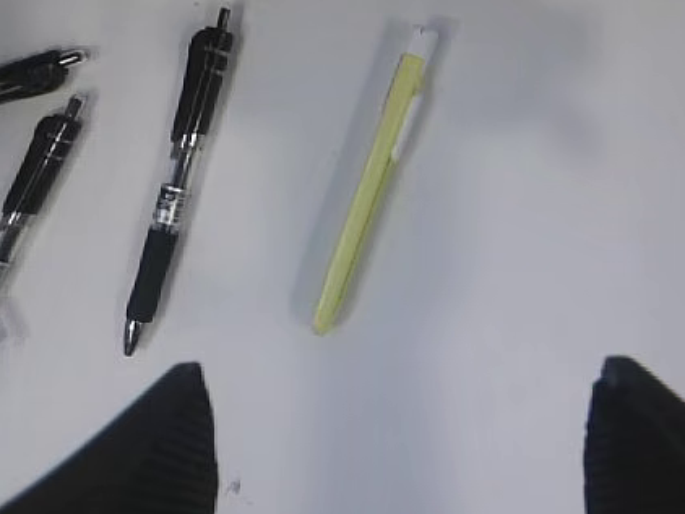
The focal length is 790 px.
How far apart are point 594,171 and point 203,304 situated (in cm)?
16.9

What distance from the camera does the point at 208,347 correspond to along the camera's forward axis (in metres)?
0.342

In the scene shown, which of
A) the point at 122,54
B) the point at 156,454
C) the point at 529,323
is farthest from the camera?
the point at 122,54

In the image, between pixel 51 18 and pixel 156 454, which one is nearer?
pixel 156 454

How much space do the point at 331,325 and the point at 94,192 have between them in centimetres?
11.6

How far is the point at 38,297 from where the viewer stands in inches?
14.00

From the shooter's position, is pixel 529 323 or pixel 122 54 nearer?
pixel 529 323

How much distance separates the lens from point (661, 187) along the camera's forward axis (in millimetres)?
298

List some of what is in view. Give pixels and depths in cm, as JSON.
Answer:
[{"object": "yellow-green pen", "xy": [372, 203], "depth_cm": 31.2}]

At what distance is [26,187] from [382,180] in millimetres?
149

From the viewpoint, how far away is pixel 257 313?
33.6 cm

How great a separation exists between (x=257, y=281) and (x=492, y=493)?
129mm

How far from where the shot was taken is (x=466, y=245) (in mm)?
316

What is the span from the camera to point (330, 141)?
0.323m

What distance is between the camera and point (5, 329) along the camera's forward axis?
360mm

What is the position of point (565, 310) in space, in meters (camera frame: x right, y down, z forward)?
(0.088, 0.021, 0.310)

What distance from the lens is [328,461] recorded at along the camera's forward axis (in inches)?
13.22

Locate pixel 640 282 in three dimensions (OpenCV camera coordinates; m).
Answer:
(0.116, 0.010, 0.303)
